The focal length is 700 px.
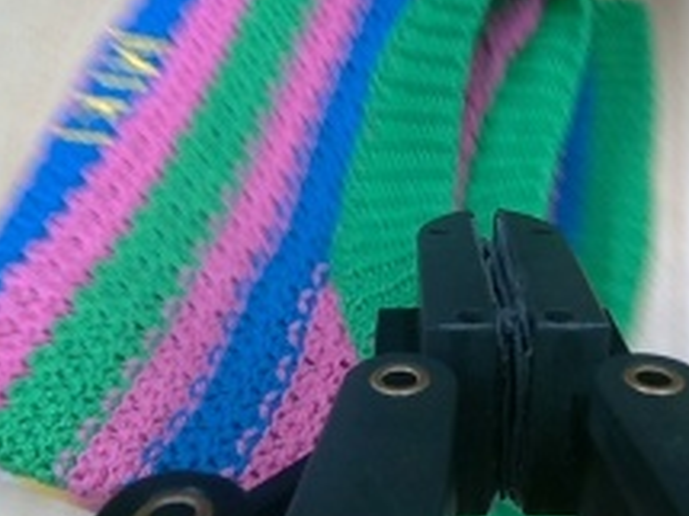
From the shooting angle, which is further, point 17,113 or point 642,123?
point 17,113

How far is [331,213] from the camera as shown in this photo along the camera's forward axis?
160mm

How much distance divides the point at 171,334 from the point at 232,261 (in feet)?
0.07

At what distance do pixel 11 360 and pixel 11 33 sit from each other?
135 mm

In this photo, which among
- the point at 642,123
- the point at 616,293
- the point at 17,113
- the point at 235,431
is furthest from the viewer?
the point at 17,113

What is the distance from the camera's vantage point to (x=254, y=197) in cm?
16.5

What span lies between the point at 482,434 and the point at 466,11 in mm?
114

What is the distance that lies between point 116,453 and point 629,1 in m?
0.17

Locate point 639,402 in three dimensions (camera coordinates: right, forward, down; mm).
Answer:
(30, 67, 15)

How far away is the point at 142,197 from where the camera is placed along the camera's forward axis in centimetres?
16.8

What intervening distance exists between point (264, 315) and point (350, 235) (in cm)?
2.5

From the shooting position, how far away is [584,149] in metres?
0.17

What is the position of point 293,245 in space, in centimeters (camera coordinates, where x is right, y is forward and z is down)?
(-1.1, 15.6, -0.3)

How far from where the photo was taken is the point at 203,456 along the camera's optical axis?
0.13 metres

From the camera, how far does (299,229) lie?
0.16m

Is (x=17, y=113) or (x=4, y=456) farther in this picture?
(x=17, y=113)

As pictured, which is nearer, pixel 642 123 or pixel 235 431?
pixel 235 431

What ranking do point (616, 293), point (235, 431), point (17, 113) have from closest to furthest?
1. point (235, 431)
2. point (616, 293)
3. point (17, 113)

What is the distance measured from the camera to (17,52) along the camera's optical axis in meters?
0.23

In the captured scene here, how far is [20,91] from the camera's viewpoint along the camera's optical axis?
222 millimetres

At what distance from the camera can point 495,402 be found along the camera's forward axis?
3.26 inches

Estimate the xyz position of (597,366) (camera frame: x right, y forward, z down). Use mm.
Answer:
(28, 73, 12)

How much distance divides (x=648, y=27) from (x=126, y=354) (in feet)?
0.51
